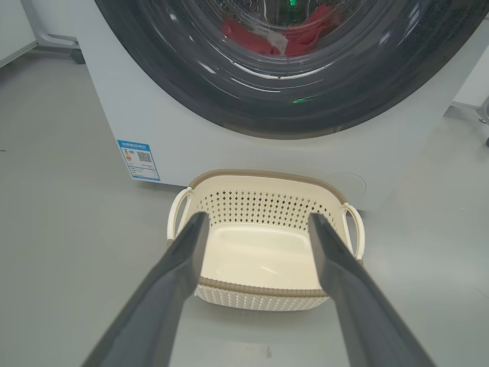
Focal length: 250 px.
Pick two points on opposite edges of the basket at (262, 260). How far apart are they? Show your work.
Actual size ≈ 24.4 cm
Opposite edges: (259, 310), (270, 172)
Size in pixels = √((270 - 259)² + (310 - 172)²) = 138 px
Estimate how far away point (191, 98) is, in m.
0.37
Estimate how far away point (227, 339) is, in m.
0.41
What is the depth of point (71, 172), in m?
0.62
